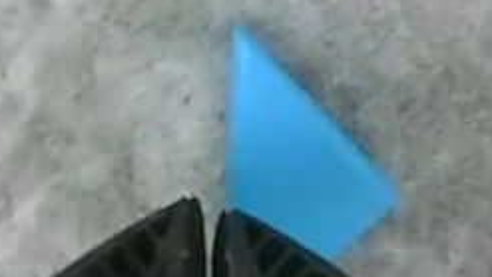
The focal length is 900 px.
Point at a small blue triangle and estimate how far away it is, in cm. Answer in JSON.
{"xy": [299, 174], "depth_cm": 12.5}
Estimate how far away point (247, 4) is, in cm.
12.6
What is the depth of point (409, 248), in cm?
14.0
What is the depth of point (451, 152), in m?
0.136
